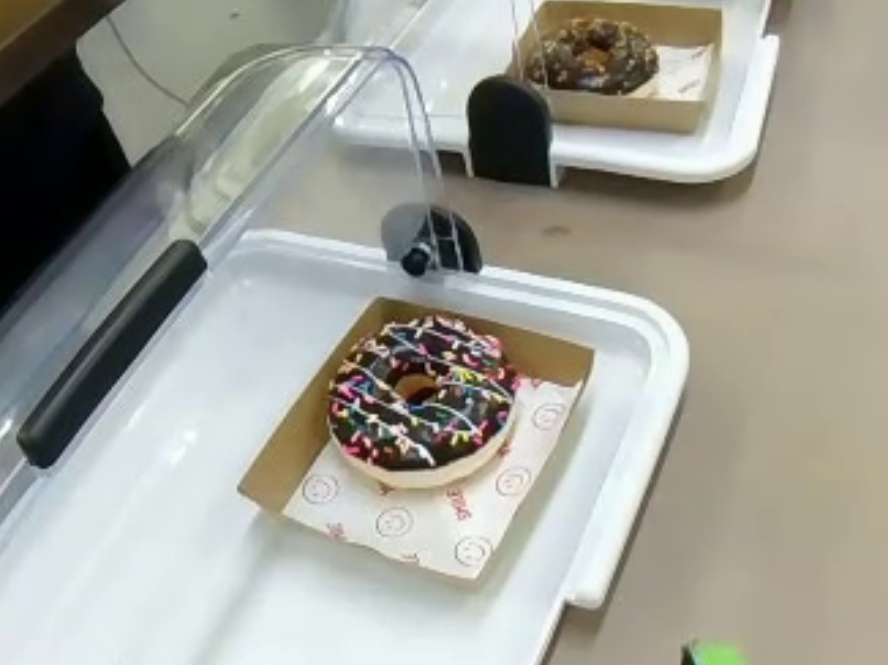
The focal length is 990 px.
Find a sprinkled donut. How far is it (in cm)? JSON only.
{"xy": [420, 399], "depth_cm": 47.6}
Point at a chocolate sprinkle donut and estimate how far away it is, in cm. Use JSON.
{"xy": [595, 55], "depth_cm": 66.1}
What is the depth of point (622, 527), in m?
0.42
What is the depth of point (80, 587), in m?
0.48
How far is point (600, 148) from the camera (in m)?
0.60
